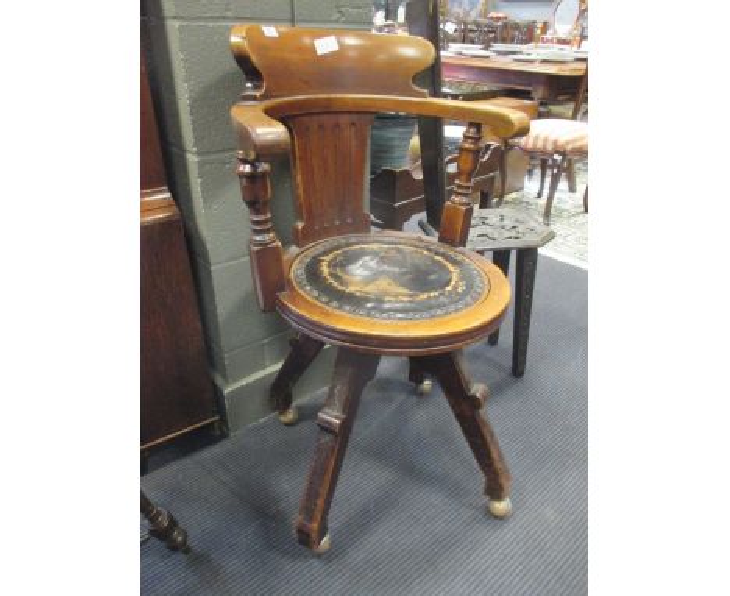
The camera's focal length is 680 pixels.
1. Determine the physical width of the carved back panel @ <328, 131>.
It measures about 1.3 feet.
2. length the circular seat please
Roughly 1.3 feet.
